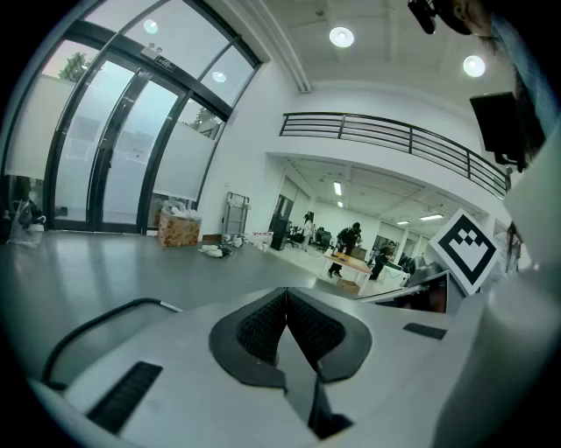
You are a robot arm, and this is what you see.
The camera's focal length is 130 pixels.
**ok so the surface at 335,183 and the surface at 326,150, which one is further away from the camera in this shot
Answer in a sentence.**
I'd go with the surface at 335,183.

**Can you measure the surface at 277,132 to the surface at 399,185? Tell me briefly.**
Approximately 3.44 metres.

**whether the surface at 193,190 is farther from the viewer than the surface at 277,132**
No

